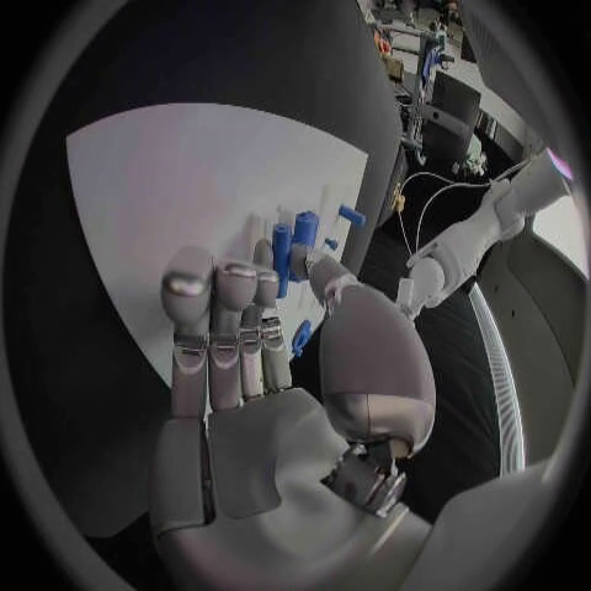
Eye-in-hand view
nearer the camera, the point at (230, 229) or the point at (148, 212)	the point at (148, 212)
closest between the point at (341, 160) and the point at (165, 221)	the point at (165, 221)
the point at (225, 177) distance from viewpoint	9.8 centimetres
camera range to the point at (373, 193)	40.8 centimetres
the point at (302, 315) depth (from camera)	33.6 centimetres
